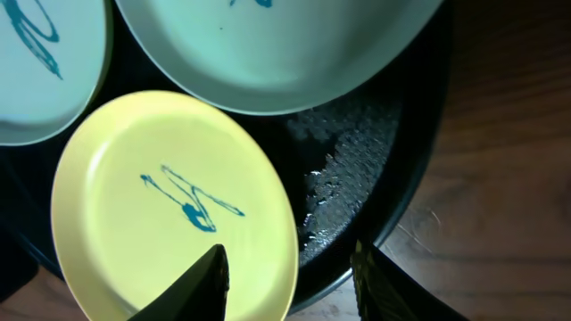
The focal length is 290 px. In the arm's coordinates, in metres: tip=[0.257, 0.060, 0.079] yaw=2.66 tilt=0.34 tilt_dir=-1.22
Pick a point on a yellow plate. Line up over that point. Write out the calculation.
Yellow plate: at (169, 188)
Where the gripper would land: (319, 189)
Error right in the picture ≈ -0.099 m
Error up in the picture ≈ -0.005 m
Picture right, in the arm's axes = (cos(yaw), sin(yaw)) = (cos(2.66), sin(2.66)) = (-0.886, 0.463)
Picture up, in the arm's axes = (-sin(yaw), cos(yaw)) = (-0.463, -0.886)
Move = error right × picture right + error up × picture up = -0.099 × (-0.886, 0.463) + (-0.005) × (-0.463, -0.886) = (0.090, -0.041) m
New position = tip + move = (0.257, 0.060) + (0.090, -0.041) = (0.347, 0.019) m
Distance to move = √(0.090² + (-0.041)²) = 0.099 m
Lined up to begin with (within 0.02 m)? 0.099 ≥ 0.02, so no
